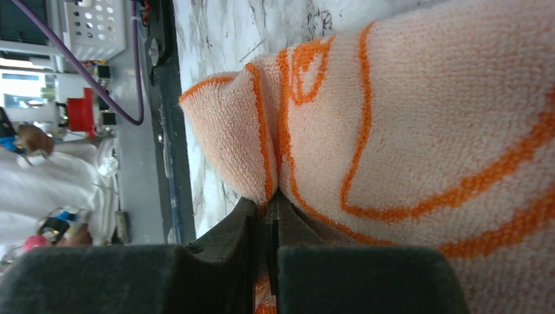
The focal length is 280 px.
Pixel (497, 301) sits 6.4 cm from the camera.
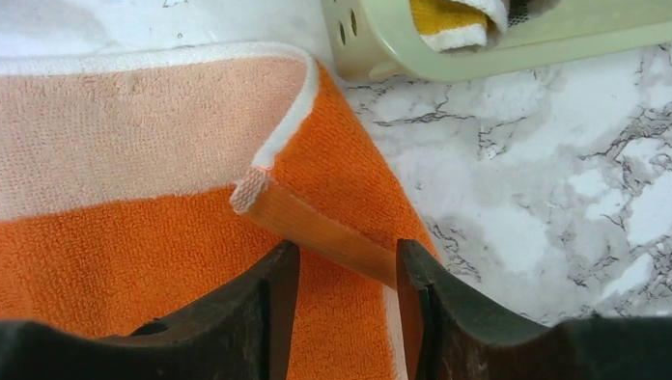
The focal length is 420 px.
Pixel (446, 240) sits 19.1 cm from the camera.
